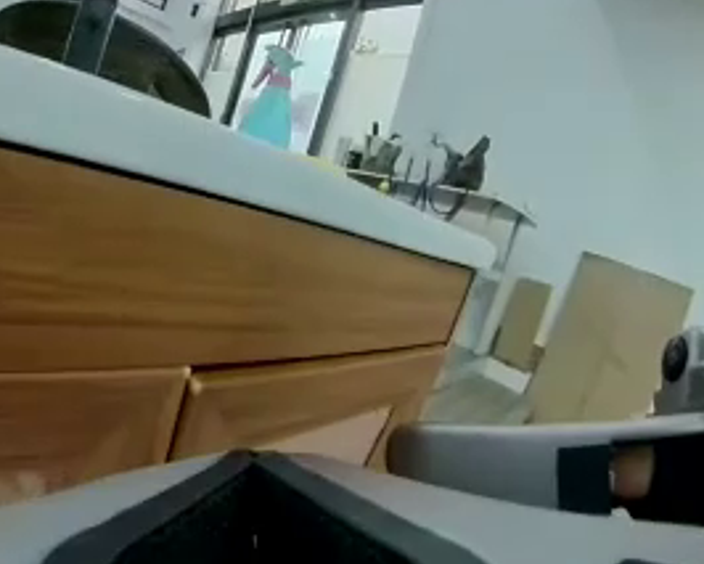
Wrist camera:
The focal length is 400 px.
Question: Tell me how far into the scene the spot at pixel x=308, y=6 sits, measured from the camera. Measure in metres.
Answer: approximately 3.599m

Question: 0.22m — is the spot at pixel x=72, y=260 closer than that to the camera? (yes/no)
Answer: yes

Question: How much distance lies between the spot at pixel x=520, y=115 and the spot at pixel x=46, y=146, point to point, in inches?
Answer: approximately 104.0in

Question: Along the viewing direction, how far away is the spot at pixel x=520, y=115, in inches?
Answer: approximately 90.2in

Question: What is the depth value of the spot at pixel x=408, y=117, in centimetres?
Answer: approximately 270.0cm

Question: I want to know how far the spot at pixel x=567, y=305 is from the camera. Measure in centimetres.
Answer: approximately 211.3cm

